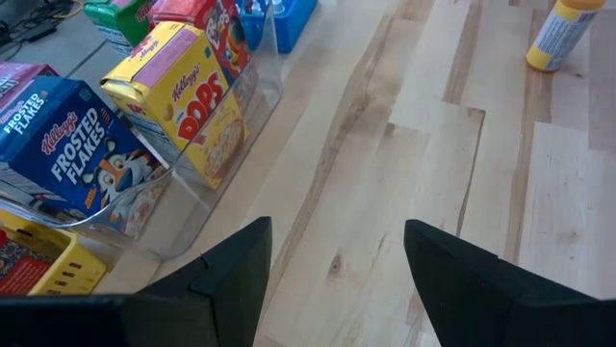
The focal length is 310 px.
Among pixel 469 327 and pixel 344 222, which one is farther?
pixel 344 222

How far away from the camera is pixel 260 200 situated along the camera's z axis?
289 millimetres

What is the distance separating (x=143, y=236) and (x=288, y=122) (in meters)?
0.177

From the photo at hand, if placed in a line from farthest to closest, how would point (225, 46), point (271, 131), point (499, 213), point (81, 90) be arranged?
point (271, 131), point (225, 46), point (499, 213), point (81, 90)

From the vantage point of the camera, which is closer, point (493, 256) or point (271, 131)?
point (493, 256)

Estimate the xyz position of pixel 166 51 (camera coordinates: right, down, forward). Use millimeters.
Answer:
(-97, -84, 209)

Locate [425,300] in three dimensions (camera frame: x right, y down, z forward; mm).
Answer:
(34, 36, 91)

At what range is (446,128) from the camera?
0.303m

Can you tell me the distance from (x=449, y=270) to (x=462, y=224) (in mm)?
197

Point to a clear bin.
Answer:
(207, 198)

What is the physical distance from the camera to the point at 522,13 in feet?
1.234

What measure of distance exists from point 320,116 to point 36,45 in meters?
0.483

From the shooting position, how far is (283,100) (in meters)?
0.351

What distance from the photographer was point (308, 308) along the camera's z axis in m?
0.235

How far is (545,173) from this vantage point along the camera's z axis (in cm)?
26.7

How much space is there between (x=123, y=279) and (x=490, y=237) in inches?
12.01

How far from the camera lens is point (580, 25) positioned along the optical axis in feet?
0.917

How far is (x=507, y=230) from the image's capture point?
246mm
